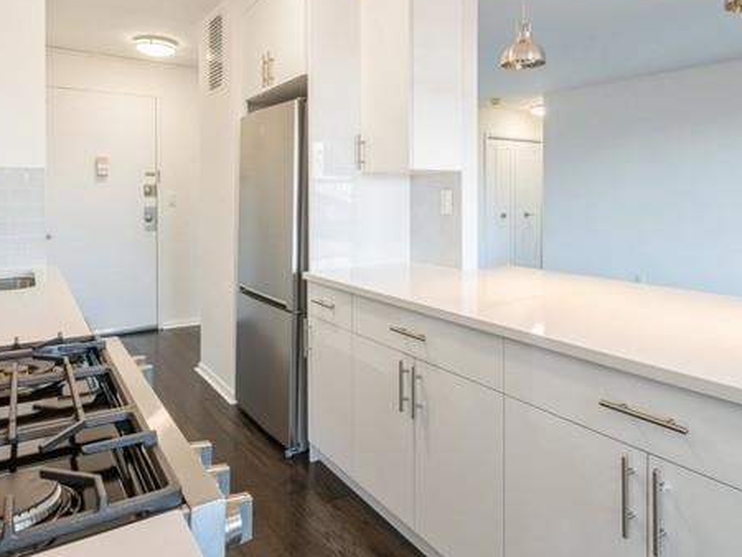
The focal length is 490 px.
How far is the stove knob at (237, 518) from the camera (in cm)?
62.2
